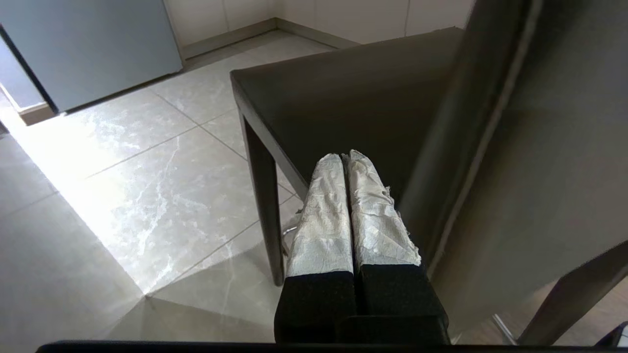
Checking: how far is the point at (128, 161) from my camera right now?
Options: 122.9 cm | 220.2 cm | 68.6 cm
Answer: 122.9 cm
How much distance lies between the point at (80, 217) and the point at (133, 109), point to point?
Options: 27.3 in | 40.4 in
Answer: 27.3 in
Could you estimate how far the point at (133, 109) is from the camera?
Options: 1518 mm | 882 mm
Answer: 1518 mm
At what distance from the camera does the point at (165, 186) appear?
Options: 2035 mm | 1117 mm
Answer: 1117 mm
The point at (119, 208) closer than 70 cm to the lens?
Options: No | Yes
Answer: No
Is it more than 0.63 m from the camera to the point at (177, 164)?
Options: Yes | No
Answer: Yes
